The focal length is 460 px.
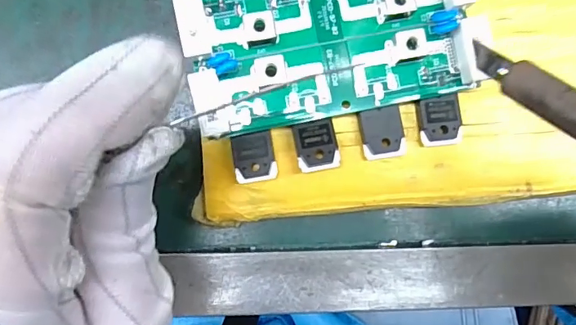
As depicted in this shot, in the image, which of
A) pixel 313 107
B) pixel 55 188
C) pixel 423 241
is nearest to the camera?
pixel 55 188

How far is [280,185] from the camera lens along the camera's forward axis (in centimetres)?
17.6

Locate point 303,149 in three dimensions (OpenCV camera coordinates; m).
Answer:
(0.006, -0.005, 0.169)

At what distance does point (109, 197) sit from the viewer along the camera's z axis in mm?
107

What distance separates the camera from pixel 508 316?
375 mm

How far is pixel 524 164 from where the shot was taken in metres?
0.18

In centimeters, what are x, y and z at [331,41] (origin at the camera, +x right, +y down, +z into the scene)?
(1.6, -4.5, 16.9)

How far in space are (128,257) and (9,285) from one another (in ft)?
0.10

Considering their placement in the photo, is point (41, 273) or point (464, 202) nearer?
point (41, 273)

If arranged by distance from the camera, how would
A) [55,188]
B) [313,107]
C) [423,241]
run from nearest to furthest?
1. [55,188]
2. [313,107]
3. [423,241]

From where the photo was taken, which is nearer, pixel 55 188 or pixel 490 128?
pixel 55 188

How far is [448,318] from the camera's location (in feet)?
1.16

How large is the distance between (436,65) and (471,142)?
3.4 centimetres

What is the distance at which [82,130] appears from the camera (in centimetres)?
9.2

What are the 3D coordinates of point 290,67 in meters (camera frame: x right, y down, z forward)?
(0.001, -0.035, 0.168)

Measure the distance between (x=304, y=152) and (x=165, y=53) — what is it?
0.07 m

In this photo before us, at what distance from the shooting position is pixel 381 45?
0.17 meters

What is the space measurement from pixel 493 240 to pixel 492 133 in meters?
0.05

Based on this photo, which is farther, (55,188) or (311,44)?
(311,44)

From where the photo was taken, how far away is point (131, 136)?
10.1 cm

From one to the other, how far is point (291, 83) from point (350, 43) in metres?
0.03

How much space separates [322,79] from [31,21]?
0.403ft

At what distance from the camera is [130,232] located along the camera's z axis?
11.6 centimetres
